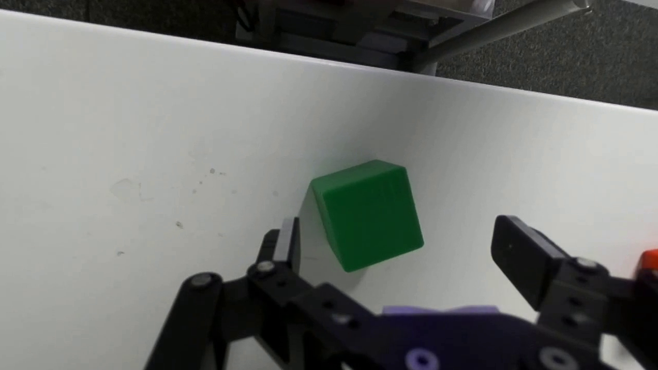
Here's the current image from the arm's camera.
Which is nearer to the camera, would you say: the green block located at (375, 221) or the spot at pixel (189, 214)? green block located at (375, 221)
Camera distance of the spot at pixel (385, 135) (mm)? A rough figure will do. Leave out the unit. 245
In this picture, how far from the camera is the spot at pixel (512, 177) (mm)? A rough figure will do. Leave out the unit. 267
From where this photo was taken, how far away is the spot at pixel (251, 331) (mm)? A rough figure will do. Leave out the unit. 114
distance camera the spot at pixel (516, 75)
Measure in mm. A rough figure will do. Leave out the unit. 1233
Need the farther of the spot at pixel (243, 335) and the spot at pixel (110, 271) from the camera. spot at pixel (110, 271)
